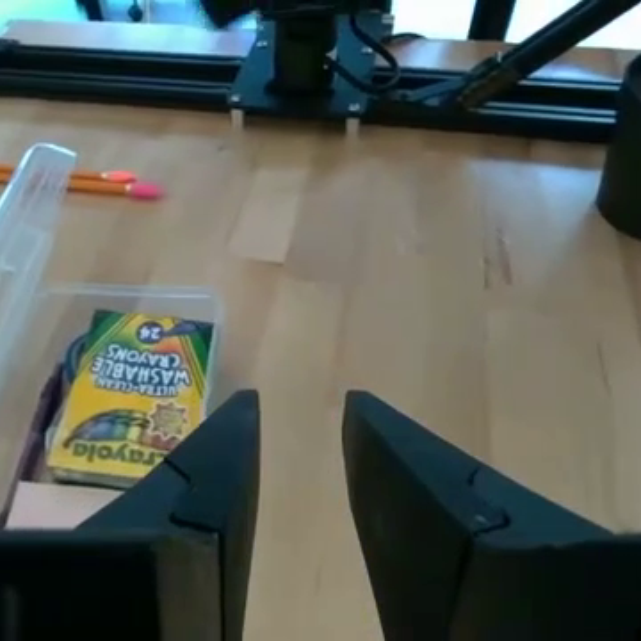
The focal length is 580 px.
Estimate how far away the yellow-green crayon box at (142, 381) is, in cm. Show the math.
Real size ~ 9.9 cm
Endpoints: (108, 485), (165, 316)
Size in pixels = sqrt((165 - 108)**2 + (485 - 316)**2) = 178 px
Depth = focal length * real size / size in pixels = 580 * 9.9 / 178 = 32.3 cm
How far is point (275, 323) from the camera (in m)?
0.38
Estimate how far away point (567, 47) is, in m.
0.44
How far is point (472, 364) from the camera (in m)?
0.35
